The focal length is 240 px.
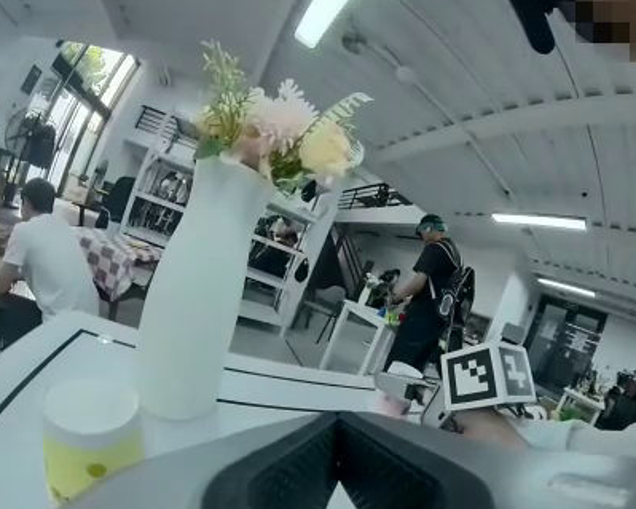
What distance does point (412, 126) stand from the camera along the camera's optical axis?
8.800ft

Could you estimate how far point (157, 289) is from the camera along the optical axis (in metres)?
0.186

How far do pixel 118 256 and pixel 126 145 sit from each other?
776.3 centimetres

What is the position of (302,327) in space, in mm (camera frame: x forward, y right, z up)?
(3412, -241, -1070)

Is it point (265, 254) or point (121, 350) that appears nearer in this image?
point (121, 350)

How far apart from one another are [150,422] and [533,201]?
404.7 centimetres

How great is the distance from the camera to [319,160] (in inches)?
6.86

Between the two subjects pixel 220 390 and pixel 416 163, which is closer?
pixel 220 390

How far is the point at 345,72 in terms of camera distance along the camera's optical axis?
2271 mm

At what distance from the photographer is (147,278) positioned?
167.0 centimetres

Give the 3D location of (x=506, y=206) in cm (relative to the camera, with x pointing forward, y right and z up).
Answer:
(310.7, 282.7, 82.8)

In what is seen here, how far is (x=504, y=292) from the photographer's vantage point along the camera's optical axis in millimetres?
3765

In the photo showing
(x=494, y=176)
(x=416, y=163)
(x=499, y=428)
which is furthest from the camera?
(x=416, y=163)

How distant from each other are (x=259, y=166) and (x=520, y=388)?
32.2 cm

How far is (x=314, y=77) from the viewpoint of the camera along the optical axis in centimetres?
250.8

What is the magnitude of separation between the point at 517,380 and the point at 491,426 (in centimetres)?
5.6

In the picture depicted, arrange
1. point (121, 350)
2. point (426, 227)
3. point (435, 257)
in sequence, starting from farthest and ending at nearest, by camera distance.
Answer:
point (426, 227) > point (435, 257) > point (121, 350)

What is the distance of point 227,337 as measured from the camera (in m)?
0.218

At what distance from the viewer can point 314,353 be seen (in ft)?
8.443

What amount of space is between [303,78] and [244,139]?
10.252ft

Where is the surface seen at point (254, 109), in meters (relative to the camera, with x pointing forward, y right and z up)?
(0.180, -0.050, 0.116)

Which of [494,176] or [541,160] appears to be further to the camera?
[494,176]

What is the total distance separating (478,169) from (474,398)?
3.432 metres
